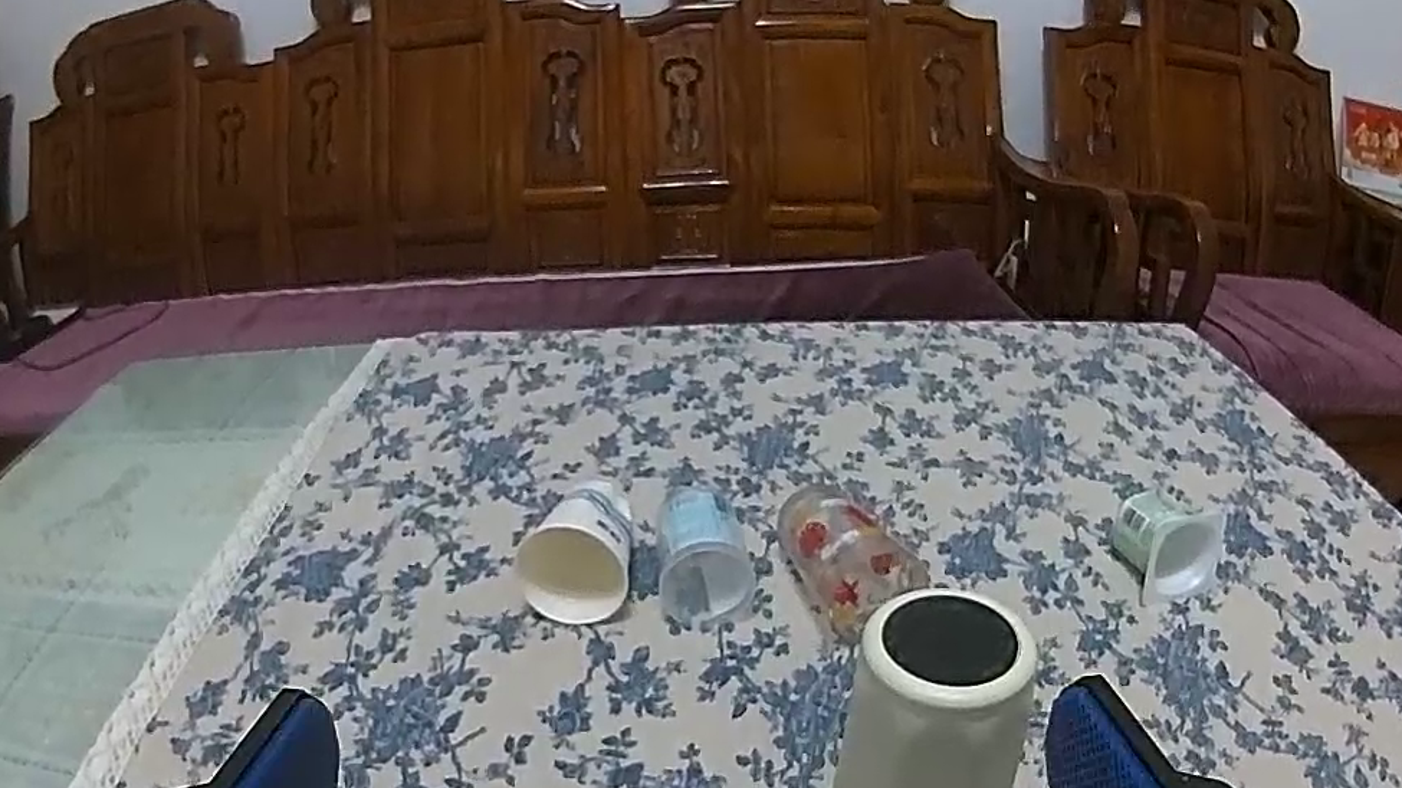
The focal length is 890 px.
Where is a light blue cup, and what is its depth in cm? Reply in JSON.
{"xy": [705, 555], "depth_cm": 52.3}
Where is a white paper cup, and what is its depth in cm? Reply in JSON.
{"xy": [575, 570], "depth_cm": 53.2}
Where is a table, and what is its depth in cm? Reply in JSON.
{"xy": [985, 401], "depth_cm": 80.4}
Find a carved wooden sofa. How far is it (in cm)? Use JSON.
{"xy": [640, 143], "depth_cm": 155.4}
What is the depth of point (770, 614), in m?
0.545
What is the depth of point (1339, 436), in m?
1.075
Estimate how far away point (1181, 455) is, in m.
0.701
